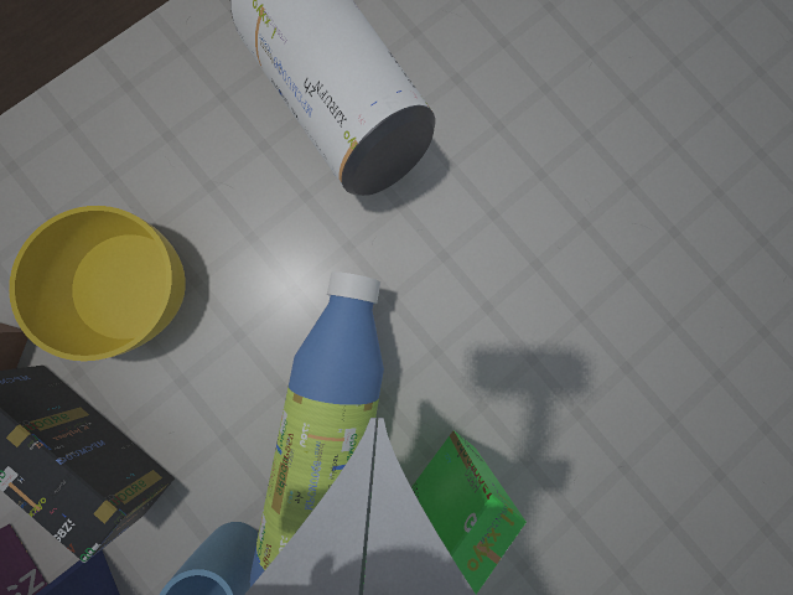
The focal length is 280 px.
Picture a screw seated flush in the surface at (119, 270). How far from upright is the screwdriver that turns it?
Roughly 0°
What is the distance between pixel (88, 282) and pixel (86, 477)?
Roughly 119 mm
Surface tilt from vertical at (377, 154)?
Roughly 0°
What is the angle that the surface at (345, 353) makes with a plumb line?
Roughly 66°
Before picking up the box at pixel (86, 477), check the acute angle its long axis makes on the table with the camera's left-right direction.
Roughly 39°
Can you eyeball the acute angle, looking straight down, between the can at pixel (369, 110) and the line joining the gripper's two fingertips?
Roughly 56°
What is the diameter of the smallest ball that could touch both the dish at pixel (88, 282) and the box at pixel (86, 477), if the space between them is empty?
Roughly 26 mm
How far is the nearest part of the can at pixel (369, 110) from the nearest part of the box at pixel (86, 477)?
Roughly 208 mm
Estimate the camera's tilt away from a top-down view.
Roughly 5°
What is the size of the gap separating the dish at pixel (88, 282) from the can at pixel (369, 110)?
Roughly 107 mm
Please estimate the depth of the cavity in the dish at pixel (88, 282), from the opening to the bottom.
Roughly 23 mm
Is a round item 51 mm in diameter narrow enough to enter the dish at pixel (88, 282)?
Yes
